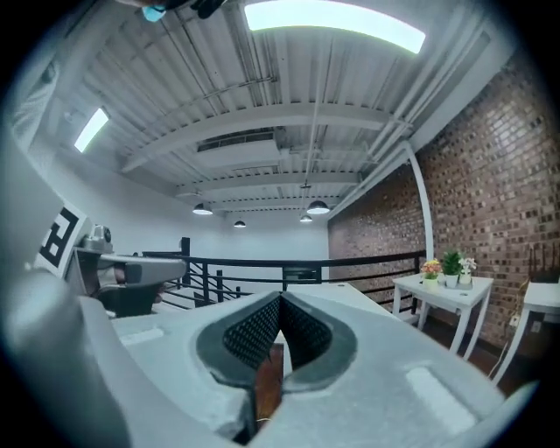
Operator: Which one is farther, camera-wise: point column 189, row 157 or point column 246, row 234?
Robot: Point column 246, row 234
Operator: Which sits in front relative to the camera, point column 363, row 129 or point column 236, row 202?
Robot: Point column 363, row 129
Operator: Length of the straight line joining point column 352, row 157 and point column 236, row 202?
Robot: 4.12m
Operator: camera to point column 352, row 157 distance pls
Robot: 2.50m
